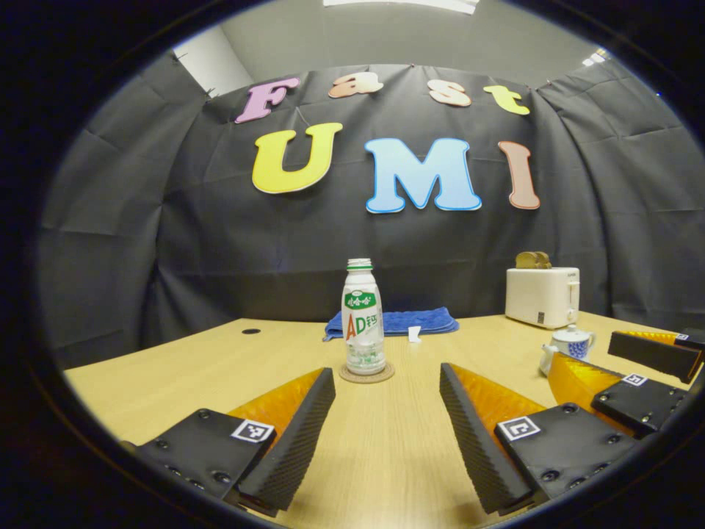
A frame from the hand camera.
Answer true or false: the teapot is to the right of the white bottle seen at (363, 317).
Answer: True
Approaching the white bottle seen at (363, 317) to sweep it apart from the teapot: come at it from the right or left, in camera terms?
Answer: Right
